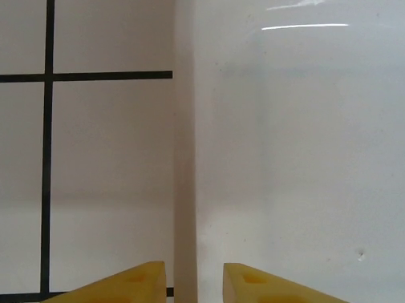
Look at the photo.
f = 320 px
The left/right displacement of the white bin at (311, 169) relative to the tool tip is 2 inches right.
